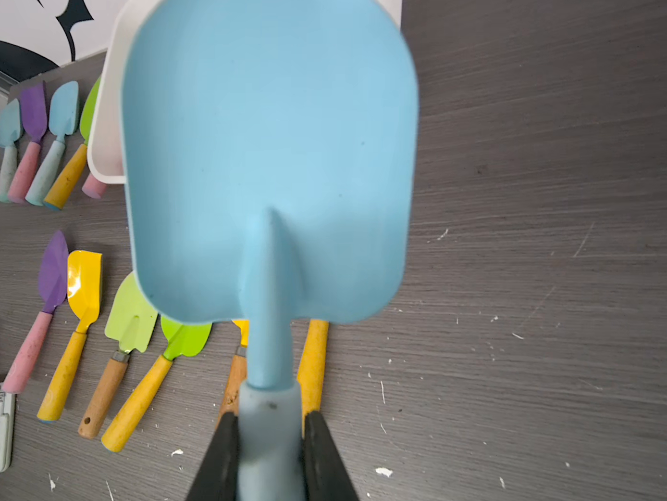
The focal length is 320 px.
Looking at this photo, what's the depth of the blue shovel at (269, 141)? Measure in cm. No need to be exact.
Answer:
about 9 centimeters
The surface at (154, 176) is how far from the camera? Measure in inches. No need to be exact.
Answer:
about 3 inches
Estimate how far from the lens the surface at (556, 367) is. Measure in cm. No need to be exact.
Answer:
about 27 centimeters
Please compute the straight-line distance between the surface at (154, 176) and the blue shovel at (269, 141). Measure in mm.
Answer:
about 35 millimeters
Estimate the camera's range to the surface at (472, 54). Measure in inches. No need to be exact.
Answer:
about 13 inches
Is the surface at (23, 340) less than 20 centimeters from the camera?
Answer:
no
